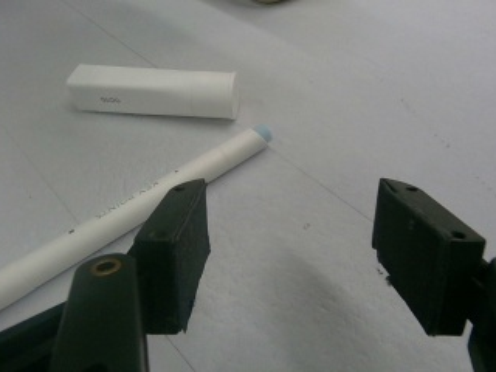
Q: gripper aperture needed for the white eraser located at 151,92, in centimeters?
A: The estimated width of the white eraser located at 151,92 is 2.4 centimeters.
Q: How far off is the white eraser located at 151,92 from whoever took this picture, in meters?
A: The range from the camera to the white eraser located at 151,92 is 0.173 meters.
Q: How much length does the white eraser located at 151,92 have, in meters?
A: The actual length of the white eraser located at 151,92 is close to 0.089 meters.
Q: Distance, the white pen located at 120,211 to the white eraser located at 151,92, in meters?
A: The vector from the white pen located at 120,211 to the white eraser located at 151,92 has a length of 0.069 meters.
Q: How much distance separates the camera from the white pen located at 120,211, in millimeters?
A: The depth of the white pen located at 120,211 is 137 millimeters.
